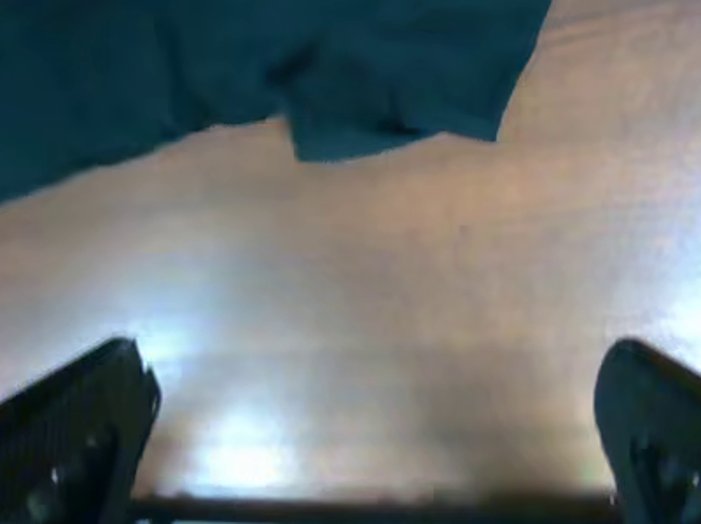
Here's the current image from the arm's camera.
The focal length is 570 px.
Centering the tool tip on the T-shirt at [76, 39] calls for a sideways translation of 22.0 centimeters to the left.
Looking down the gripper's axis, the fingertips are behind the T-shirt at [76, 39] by 36.1 centimeters.
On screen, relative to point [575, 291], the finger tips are lower.
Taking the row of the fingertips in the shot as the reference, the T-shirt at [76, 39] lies above it.
